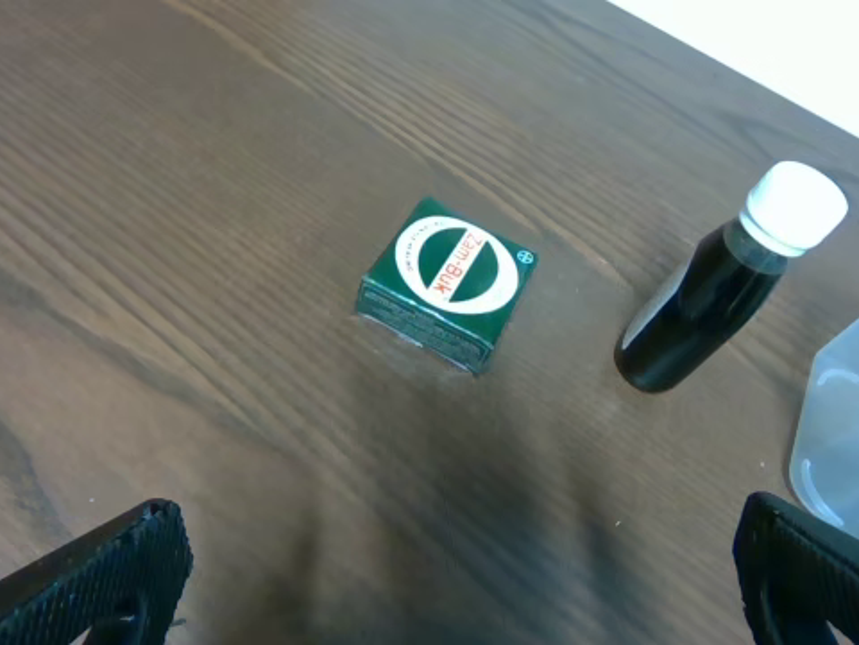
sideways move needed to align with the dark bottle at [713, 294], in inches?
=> 4.2 in to the right
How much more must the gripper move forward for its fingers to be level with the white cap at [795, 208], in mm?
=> ~129 mm
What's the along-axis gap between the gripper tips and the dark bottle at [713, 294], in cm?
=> ~14.2 cm
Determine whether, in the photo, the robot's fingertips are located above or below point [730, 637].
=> Above
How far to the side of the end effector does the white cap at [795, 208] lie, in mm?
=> 122 mm to the right
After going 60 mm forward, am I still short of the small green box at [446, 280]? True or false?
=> True
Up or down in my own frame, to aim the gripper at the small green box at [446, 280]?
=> Down
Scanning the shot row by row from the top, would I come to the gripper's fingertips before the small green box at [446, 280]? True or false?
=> False
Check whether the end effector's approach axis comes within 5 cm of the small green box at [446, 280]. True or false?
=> True
